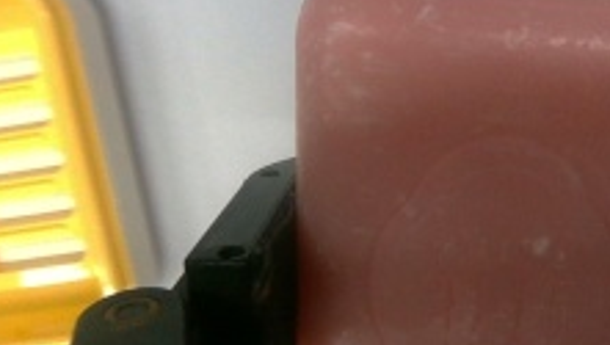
> depth from camera for the surface at (x=81, y=139)
Give it in centimeters.
20.9 cm.
> depth from camera for the surface at (x=489, y=230)
Give it in centimeters.
7.5 cm.
> depth from camera for the surface at (x=318, y=241)
Give it in centimeters.
8.2 cm.
> depth from camera for the surface at (x=583, y=59)
Give it in centimeters.
6.8 cm.
> depth from camera for the surface at (x=222, y=59)
Give it in centimeters.
23.0 cm.
> depth from camera for the surface at (x=476, y=293)
Give it in centimeters.
7.7 cm.
